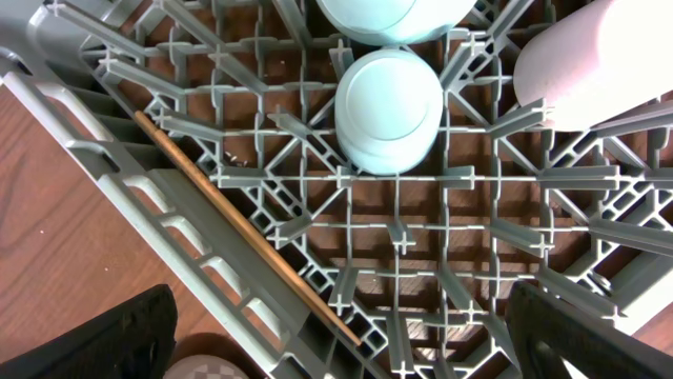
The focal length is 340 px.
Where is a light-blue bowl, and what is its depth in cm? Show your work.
Position in the image: (388, 105)
Edge pixels: (334, 111), (441, 111)
Size in pixels = 441 - 334 = 107 px
Physical size ≈ 5.6 cm
Depth = focal length × physical size / size in pixels = 340 × 5.6 / 107 = 17.8 cm
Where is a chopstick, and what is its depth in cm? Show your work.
Position in the image: (247, 227)
Edge pixels: (135, 111), (351, 341)
Size in pixels = √((351 - 135)² + (341 - 111)²) = 316 px
Physical size ≈ 26.5 cm
Depth = focal length × physical size / size in pixels = 340 × 26.5 / 316 = 28.5 cm
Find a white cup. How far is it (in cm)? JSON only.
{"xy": [599, 63], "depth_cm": 17.3}
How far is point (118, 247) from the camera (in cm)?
32.2
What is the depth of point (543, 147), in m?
0.259
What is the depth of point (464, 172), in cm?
19.7
